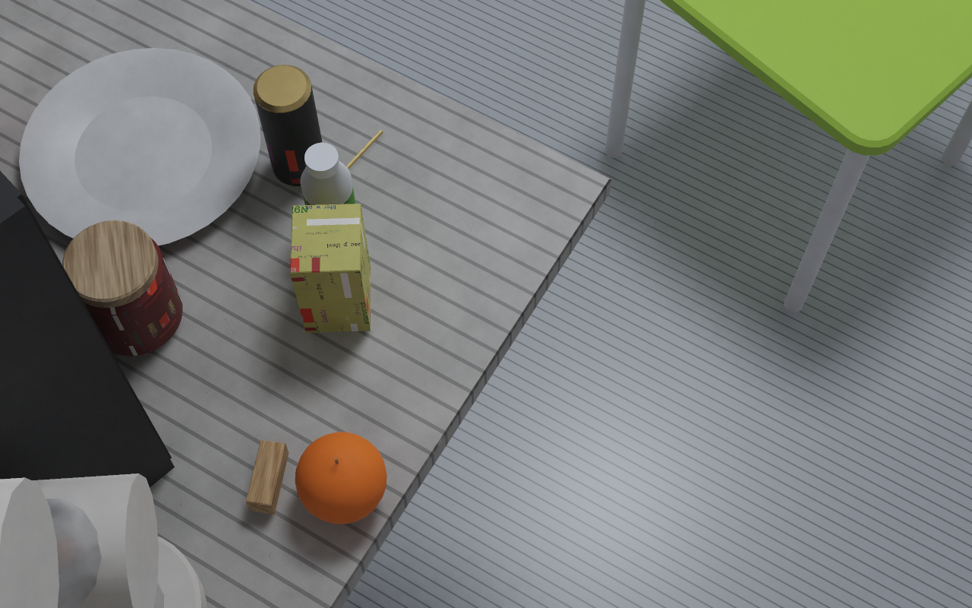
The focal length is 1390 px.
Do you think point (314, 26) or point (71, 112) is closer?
point (71, 112)

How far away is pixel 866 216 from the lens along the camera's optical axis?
7.116 feet

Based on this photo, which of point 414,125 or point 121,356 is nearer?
point 121,356

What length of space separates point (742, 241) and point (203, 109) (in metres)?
1.02

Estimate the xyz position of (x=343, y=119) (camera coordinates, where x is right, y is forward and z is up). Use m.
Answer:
(-0.144, 1.405, 0.186)

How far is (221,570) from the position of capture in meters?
1.19

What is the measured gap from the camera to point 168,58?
1420 mm

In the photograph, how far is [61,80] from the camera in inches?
55.33

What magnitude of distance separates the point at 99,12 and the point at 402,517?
2.715ft

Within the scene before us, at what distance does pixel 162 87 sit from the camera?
141.4 cm

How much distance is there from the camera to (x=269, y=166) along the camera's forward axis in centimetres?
137.9

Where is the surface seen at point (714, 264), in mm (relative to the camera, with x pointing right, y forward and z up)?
(351, 2131, 61)

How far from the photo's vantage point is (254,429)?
4.107 ft

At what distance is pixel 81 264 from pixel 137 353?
0.11 metres

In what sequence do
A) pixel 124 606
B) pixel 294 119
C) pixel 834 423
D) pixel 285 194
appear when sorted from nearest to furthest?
pixel 124 606 → pixel 294 119 → pixel 285 194 → pixel 834 423

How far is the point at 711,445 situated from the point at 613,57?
698mm

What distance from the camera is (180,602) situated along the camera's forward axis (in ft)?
3.76
